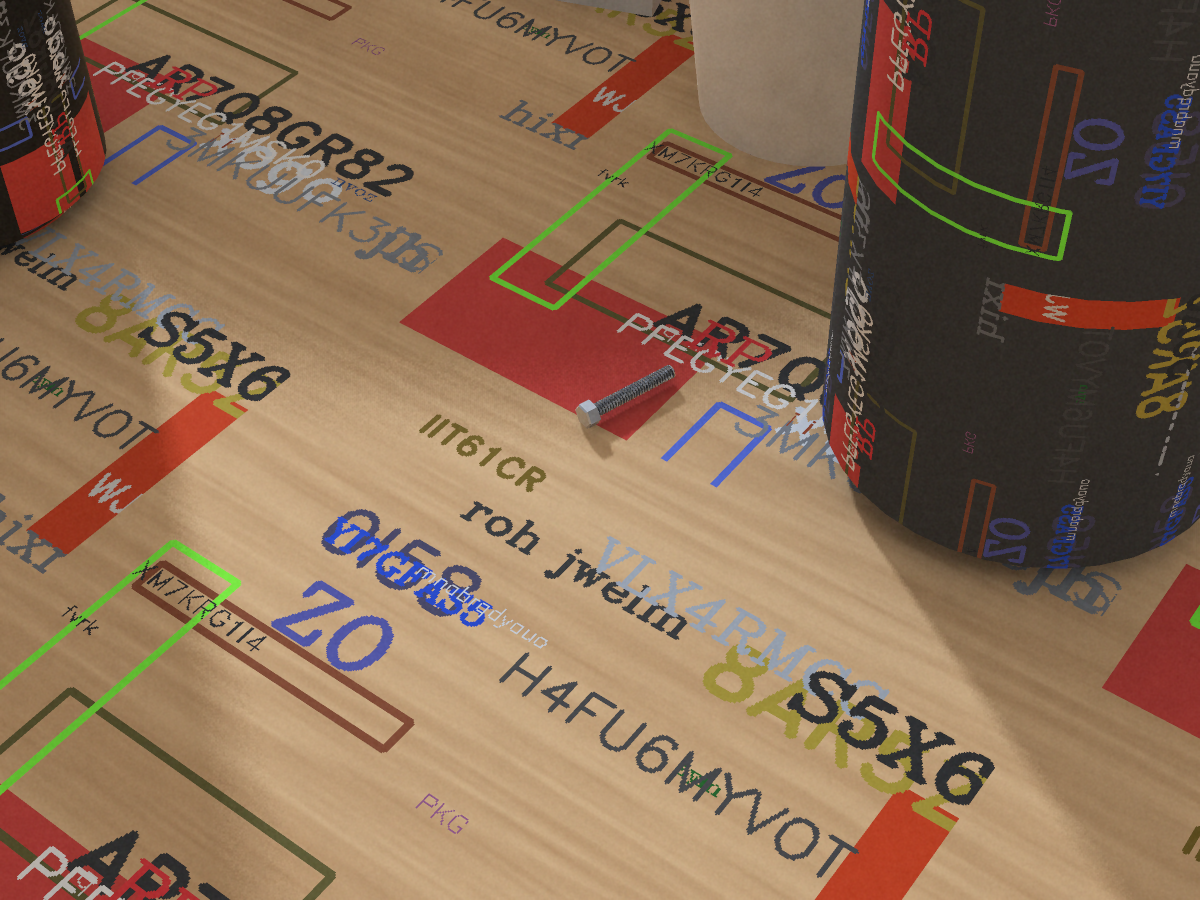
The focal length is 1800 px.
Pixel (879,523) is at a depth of 34 centimeters.
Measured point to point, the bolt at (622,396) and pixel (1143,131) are 13 centimeters apart.
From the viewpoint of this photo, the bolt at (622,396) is 36 centimeters away.
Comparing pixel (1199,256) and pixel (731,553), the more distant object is pixel (731,553).
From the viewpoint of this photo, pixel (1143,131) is 25 centimeters away.
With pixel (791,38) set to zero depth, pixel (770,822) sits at -10 centimeters.
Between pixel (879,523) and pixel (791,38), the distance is 11 centimeters.
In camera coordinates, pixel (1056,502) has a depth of 31 centimeters.
